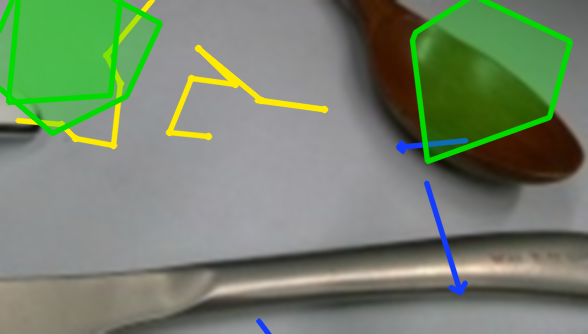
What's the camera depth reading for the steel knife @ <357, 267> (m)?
Approx. 0.156 m
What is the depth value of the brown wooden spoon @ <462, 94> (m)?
Approx. 0.185 m
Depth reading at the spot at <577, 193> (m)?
Approx. 0.193 m
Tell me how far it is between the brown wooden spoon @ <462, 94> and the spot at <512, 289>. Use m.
Approx. 0.052 m
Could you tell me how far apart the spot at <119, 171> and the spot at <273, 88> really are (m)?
Approx. 0.052 m
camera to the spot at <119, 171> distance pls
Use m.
Approx. 0.159 m
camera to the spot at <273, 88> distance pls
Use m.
Approx. 0.188 m
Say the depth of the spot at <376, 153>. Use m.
Approx. 0.183 m
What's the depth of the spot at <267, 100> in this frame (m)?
Approx. 0.184 m
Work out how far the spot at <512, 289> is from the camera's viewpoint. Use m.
Approx. 0.164 m
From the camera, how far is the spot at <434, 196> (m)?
Approx. 0.179 m
